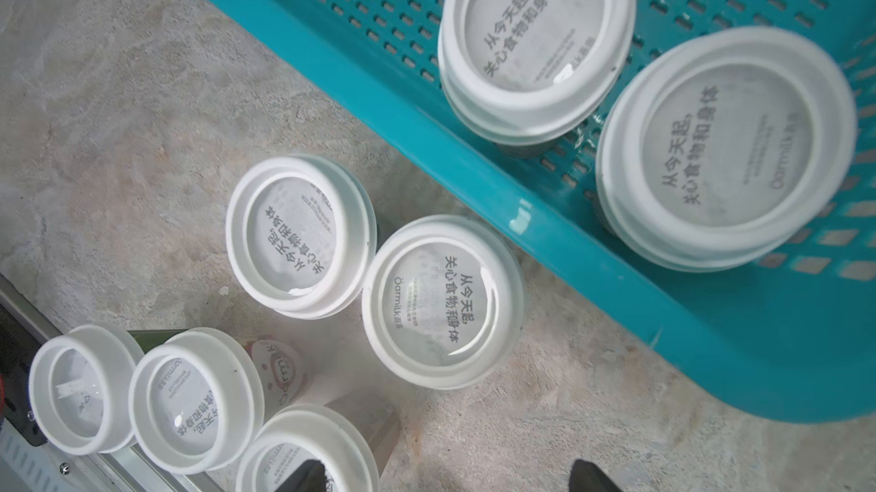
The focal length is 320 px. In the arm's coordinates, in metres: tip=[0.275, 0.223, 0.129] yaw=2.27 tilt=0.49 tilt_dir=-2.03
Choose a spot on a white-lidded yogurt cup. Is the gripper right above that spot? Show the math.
White-lidded yogurt cup: pixel (443, 298)
Going straight down, the gripper lands at: (487, 370)
Gap right in the image ≈ -0.013 m
Gap up in the image ≈ 0.046 m
Image right, in the arm's axes = (cos(yaw), sin(yaw)) = (cos(2.27), sin(2.27)) = (-0.644, 0.765)
Image up, in the arm's axes = (-sin(yaw), cos(yaw)) = (-0.765, -0.644)
Move = gap right × image right + gap up × image up = -0.013 × (-0.644, 0.765) + 0.046 × (-0.765, -0.644) = (-0.027, -0.040) m
Goal = tip + move = (0.275, 0.223) + (-0.027, -0.040) = (0.248, 0.183) m
Length of the move = √((-0.027)² + (-0.040)²) = 0.048 m
Lined up (within 0.02 m)? 0.048 ≥ 0.02, so no
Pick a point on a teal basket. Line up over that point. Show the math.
Teal basket: pixel (795, 332)
Going straight down, the gripper lands at: (487, 370)
Gap right in the image ≈ 0.101 m
Gap up in the image ≈ 0.039 m
Image right, in the arm's axes = (cos(yaw), sin(yaw)) = (cos(2.27), sin(2.27)) = (-0.644, 0.765)
Image up, in the arm's axes = (-sin(yaw), cos(yaw)) = (-0.765, -0.644)
Move = gap right × image right + gap up × image up = 0.101 × (-0.644, 0.765) + 0.039 × (-0.765, -0.644) = (-0.095, 0.052) m
Goal = tip + move = (0.275, 0.223) + (-0.095, 0.052) = (0.180, 0.275) m
Length of the move = √((-0.095)² + 0.052²) = 0.108 m
Lined up to begin with (within 0.02 m)? 0.108 ≥ 0.02, so no
